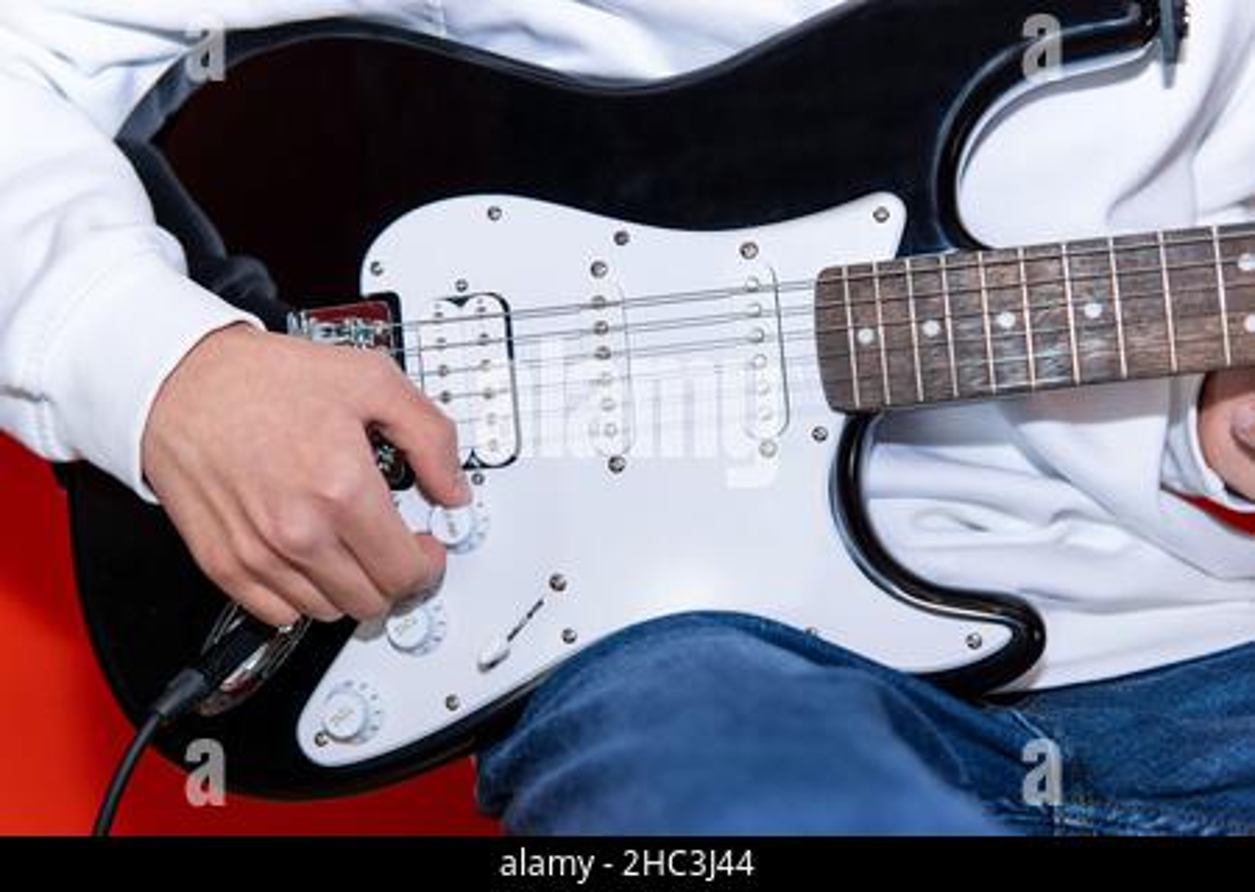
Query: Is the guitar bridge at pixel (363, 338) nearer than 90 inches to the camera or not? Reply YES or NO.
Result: YES.
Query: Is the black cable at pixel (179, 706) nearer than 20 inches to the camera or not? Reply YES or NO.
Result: NO.
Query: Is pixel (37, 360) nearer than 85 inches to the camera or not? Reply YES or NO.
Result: YES.
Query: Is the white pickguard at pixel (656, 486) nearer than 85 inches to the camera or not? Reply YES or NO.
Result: YES.
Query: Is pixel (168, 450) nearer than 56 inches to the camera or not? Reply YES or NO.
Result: YES.
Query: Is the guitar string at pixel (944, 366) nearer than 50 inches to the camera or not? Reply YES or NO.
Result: YES.
